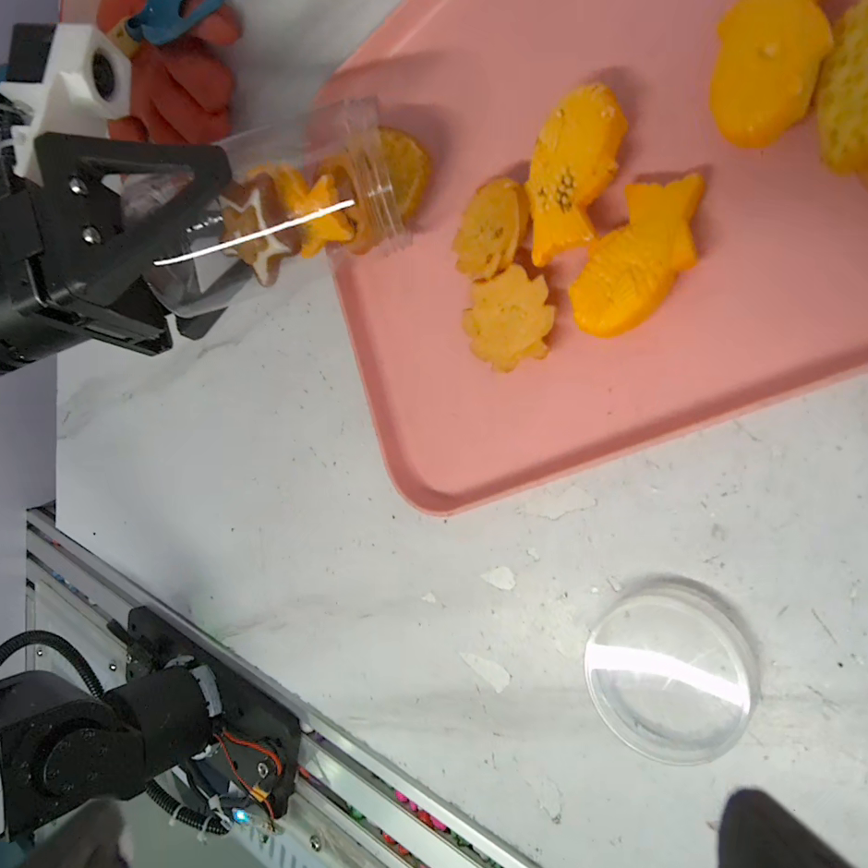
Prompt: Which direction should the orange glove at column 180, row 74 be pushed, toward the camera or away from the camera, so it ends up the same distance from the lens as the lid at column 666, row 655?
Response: toward the camera

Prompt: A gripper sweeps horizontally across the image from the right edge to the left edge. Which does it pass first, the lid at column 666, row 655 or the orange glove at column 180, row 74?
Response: the lid

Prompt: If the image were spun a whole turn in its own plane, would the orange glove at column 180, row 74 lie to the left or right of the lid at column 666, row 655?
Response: left

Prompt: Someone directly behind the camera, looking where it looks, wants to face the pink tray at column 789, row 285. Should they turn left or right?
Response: right

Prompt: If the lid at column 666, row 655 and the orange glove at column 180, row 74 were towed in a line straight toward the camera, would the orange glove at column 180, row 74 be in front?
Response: no

